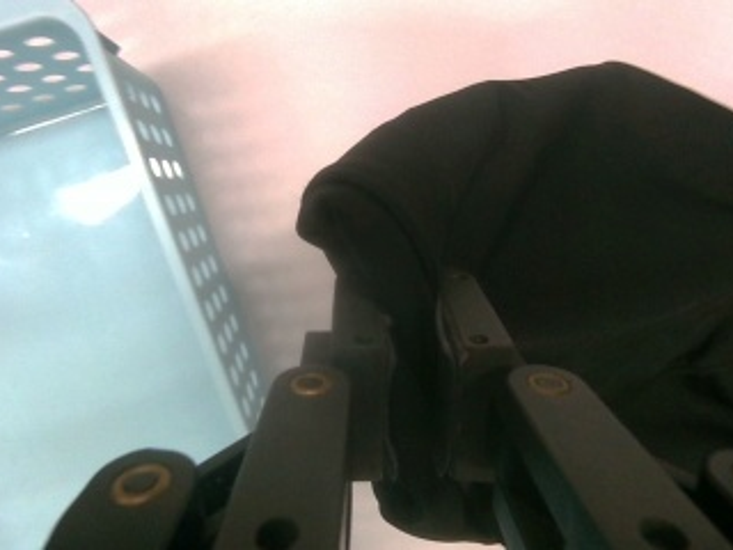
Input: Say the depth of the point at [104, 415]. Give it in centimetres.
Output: Its depth is about 25.9 centimetres.
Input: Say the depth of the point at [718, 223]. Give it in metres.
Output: Its depth is about 0.204 metres.
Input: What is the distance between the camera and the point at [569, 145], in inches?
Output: 7.5 inches or so.
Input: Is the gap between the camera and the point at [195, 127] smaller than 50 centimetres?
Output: yes
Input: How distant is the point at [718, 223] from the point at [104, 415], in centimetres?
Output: They're about 30.3 centimetres apart.
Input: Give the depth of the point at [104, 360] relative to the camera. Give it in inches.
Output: Looks like 10.0 inches.
